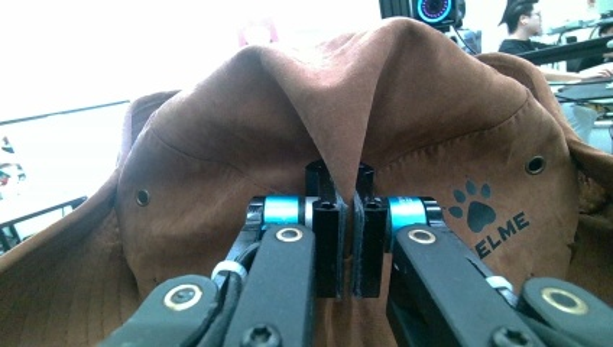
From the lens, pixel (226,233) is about 14.0 cm away.
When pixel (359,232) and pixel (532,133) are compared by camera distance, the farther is pixel (532,133).
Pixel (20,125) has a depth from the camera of 115.6 cm.
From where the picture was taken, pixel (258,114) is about 11.7 cm away.
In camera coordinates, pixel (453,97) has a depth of 11.8 cm.
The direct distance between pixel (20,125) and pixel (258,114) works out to 148.0 cm.
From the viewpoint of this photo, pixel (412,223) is 8.4 cm away.
